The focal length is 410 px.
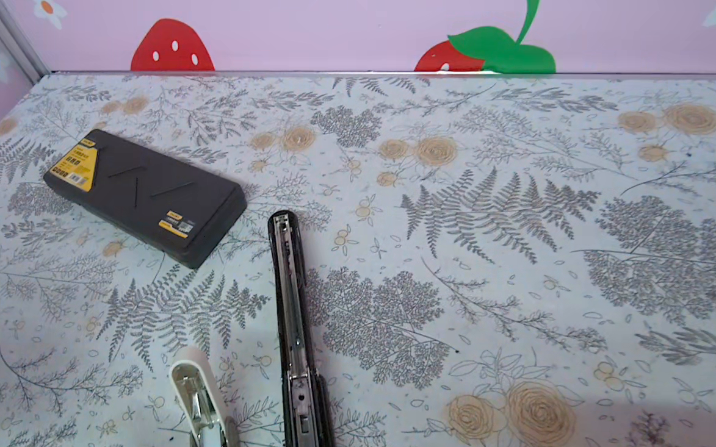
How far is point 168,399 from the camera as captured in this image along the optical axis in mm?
290

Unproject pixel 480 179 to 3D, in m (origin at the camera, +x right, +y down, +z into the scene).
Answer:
(0.106, -0.036, 0.406)

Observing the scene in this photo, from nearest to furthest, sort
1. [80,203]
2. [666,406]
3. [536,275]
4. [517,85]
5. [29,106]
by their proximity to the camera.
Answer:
[666,406], [536,275], [80,203], [517,85], [29,106]

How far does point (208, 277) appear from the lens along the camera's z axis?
358mm

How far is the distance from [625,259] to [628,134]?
5.26 inches

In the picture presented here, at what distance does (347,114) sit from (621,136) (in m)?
0.255

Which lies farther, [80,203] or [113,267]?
[80,203]

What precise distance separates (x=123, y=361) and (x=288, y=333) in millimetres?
150

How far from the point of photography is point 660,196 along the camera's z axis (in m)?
0.381

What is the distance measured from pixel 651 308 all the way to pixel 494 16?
0.315 m

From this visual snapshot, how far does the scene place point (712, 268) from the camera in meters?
0.339

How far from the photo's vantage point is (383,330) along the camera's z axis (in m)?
0.319

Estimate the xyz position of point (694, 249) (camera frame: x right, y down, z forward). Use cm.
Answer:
(23.8, 2.0, 34.9)

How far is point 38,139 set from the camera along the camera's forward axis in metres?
0.511

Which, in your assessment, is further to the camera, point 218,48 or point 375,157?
point 218,48

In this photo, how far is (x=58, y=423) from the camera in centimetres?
28.0

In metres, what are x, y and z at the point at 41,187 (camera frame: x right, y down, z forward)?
(-0.395, -0.043, 0.451)

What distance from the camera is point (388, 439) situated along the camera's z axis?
27.2cm

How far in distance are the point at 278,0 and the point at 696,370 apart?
0.509m

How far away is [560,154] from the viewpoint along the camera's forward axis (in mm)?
417

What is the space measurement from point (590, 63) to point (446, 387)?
38.7 cm

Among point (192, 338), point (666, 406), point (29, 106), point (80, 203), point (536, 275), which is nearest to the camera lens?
point (666, 406)

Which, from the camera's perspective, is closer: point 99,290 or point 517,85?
point 99,290
